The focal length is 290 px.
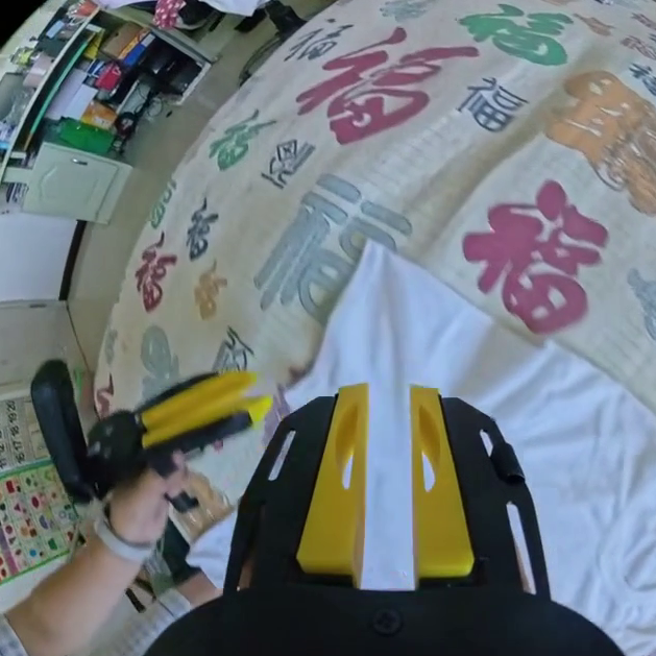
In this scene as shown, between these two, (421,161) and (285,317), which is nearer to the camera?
(421,161)

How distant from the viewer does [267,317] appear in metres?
0.344

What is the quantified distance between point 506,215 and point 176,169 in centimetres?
52.9

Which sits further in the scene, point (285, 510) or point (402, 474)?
point (402, 474)

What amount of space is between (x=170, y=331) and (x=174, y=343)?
2.3 cm

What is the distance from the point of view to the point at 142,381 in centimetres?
48.9

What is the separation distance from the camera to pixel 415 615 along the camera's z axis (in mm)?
33

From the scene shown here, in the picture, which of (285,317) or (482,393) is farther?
(285,317)

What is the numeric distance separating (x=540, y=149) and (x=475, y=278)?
153 mm

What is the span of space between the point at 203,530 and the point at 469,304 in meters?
0.544

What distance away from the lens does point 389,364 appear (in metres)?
0.272

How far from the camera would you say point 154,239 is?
48.4cm

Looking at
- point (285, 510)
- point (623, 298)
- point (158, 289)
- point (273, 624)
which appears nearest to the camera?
point (273, 624)

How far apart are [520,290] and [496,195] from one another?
0.092m

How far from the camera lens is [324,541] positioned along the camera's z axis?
2.18 inches

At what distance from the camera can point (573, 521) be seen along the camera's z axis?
167mm

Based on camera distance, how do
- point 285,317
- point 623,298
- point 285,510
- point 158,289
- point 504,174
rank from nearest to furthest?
point 285,510, point 623,298, point 504,174, point 285,317, point 158,289

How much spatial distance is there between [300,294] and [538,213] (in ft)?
0.815

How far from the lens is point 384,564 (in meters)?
0.261

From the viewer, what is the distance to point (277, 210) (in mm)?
346

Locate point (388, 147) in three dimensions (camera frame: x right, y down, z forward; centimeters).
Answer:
(5.3, -19.5, 28.5)

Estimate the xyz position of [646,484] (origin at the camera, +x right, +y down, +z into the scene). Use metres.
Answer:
(0.295, 0.130, 0.133)

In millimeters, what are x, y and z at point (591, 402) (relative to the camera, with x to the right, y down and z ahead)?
(226, 53, 177)
